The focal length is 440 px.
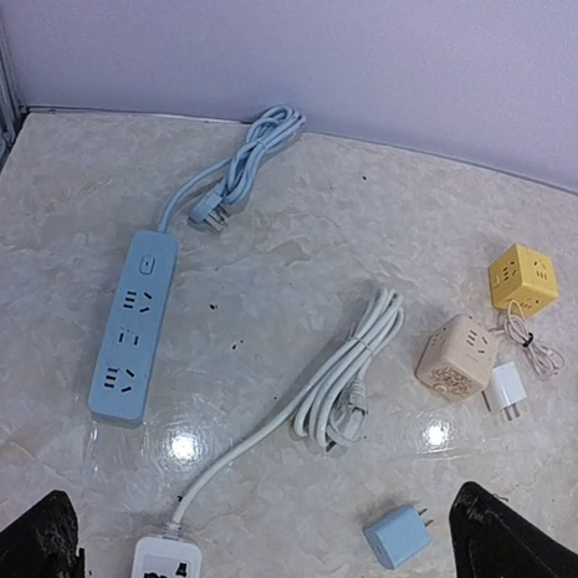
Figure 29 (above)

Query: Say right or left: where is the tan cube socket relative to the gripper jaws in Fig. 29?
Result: Right.
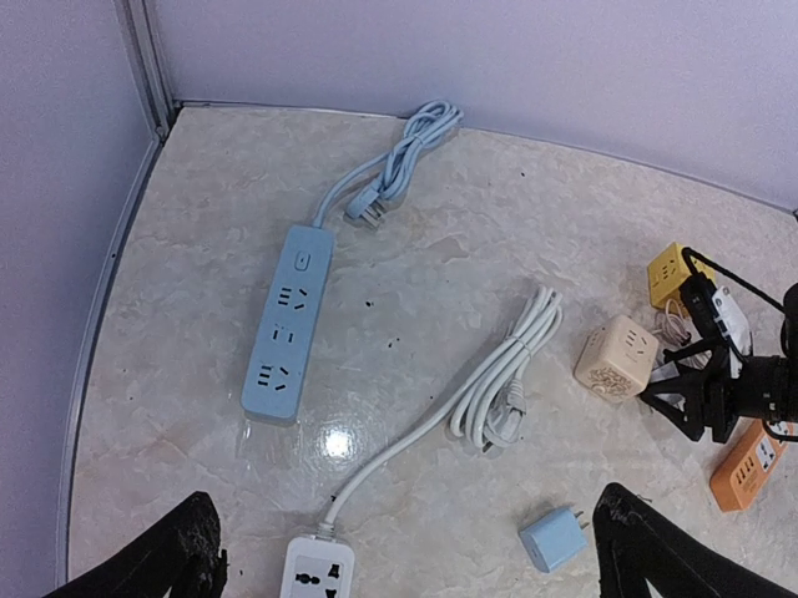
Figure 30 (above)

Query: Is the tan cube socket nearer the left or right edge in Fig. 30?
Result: Right.
